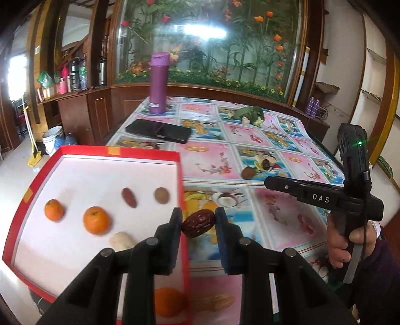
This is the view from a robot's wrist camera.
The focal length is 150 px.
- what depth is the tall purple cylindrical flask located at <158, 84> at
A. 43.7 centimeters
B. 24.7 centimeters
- A
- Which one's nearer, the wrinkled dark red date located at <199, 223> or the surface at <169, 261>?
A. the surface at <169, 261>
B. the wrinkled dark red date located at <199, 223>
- A
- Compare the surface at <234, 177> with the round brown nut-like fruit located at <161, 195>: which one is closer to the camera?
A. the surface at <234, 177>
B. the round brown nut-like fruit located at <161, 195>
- B
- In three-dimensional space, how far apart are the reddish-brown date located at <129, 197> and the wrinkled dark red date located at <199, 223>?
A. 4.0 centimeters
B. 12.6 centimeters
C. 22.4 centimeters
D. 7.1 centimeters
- B
